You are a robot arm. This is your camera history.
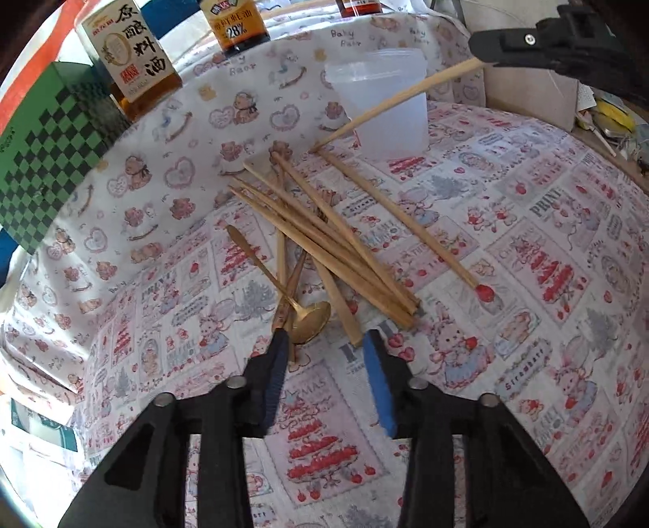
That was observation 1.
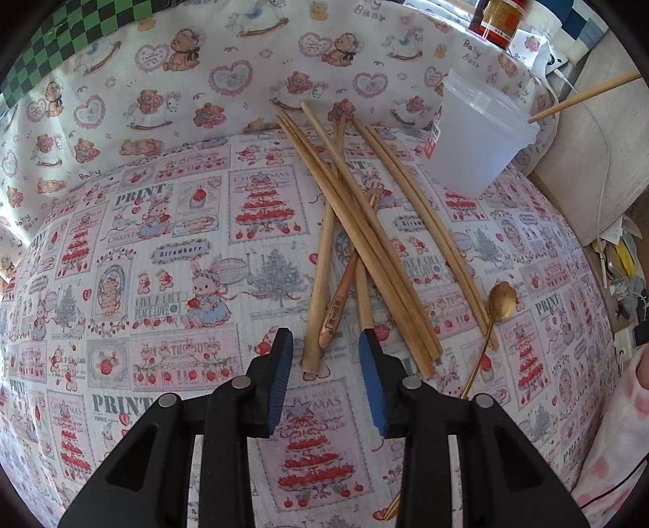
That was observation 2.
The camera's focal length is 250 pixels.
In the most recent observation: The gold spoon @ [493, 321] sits 5.8 in from the camera.
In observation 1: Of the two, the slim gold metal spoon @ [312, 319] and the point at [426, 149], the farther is the point at [426, 149].
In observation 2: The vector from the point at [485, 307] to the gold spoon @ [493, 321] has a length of 0.5 in.
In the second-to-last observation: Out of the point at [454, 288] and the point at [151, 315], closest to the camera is the point at [454, 288].
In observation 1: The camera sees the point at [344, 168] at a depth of 9.0 in.
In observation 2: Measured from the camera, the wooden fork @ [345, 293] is 5.6 in away.
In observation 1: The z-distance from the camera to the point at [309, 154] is 10.9 in.
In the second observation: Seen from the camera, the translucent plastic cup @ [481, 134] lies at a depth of 5.7 in.
